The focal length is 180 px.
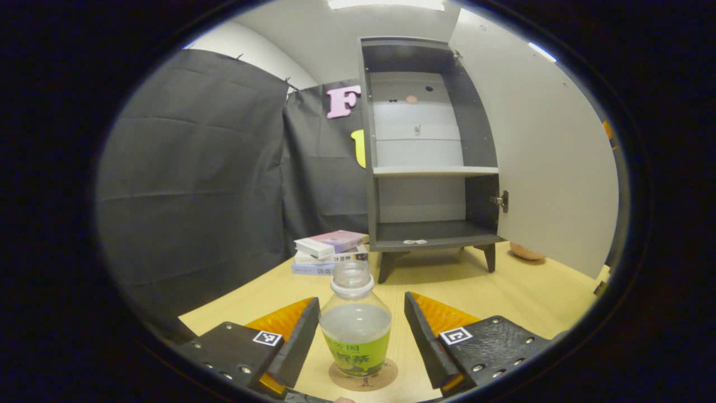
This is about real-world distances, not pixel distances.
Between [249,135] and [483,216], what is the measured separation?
1.220 meters

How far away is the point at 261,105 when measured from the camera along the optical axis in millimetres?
905

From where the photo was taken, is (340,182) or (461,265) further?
(340,182)

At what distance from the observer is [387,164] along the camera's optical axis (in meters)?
0.681

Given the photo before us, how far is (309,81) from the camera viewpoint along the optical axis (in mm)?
2148

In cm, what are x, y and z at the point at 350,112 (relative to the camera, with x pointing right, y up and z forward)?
(-4.9, 71.6, 109.3)

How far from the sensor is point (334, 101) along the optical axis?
44.29 inches

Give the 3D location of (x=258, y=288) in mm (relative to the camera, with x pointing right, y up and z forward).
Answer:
(-285, -278, 404)

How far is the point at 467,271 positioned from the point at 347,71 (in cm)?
331.5

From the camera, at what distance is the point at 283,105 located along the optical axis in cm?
112.5

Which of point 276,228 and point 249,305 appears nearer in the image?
point 249,305

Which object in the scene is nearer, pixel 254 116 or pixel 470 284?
pixel 470 284

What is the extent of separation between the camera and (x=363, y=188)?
1.000 meters

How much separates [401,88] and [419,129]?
0.261 m

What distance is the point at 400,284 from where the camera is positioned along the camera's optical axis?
44.1 cm

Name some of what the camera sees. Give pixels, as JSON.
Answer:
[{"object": "coaster", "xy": [364, 376]}]

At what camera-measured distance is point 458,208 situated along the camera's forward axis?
0.628 meters

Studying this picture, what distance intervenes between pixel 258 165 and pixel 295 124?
442mm
